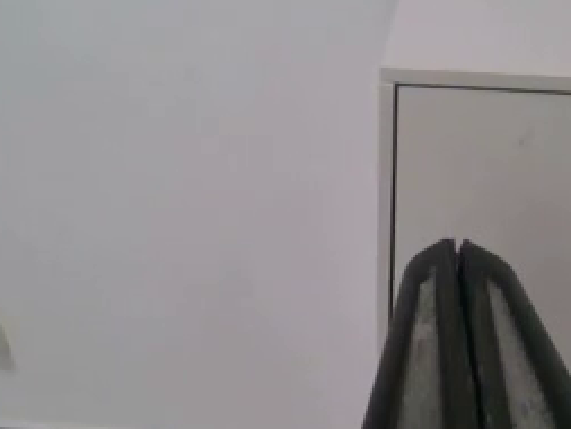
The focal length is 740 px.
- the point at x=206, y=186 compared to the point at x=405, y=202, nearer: The point at x=405, y=202
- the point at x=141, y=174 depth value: 95 centimeters
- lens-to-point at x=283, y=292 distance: 100 centimeters
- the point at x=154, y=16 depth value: 84 centimeters
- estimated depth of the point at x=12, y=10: 88 centimeters
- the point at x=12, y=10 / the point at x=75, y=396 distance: 59 centimeters
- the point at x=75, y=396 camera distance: 118 centimeters
